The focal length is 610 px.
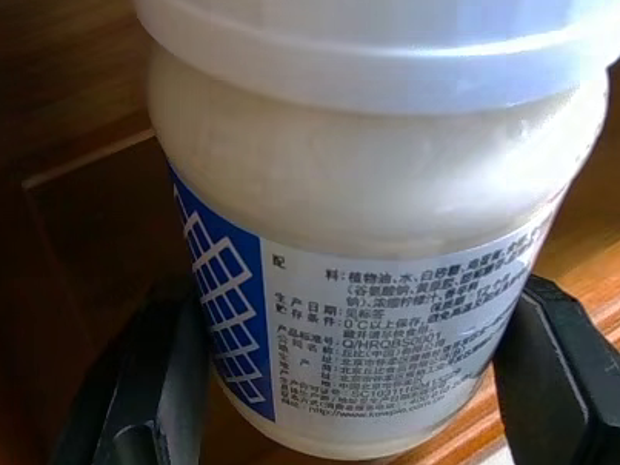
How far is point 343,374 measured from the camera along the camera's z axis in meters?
0.080

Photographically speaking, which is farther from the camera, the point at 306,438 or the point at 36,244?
the point at 36,244

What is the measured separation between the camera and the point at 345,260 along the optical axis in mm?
65

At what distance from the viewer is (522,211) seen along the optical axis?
0.064m

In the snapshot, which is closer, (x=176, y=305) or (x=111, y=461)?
(x=111, y=461)

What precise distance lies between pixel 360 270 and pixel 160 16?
0.032 meters

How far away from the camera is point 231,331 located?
0.276 ft

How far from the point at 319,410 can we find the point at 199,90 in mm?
50

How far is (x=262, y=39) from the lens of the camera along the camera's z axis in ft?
0.173

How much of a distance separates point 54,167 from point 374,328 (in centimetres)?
16.5

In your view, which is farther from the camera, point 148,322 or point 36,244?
point 36,244

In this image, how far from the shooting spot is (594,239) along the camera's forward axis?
0.555 feet

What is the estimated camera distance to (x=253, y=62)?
5.4cm

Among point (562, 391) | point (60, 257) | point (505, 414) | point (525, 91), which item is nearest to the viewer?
point (525, 91)

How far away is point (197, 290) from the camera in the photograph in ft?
0.319

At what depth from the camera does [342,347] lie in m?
0.076

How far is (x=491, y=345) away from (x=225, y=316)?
38 mm

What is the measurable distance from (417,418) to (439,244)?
0.131 ft

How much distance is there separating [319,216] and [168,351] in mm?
34

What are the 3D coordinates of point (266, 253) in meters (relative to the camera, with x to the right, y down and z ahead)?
(-0.005, 0.002, 0.067)

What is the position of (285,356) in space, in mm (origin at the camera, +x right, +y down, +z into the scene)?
(-3, 16, 80)

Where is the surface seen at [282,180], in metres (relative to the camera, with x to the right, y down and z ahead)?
(-0.003, -0.005, 0.060)

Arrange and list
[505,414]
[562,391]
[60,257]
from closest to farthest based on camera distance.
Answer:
1. [562,391]
2. [505,414]
3. [60,257]
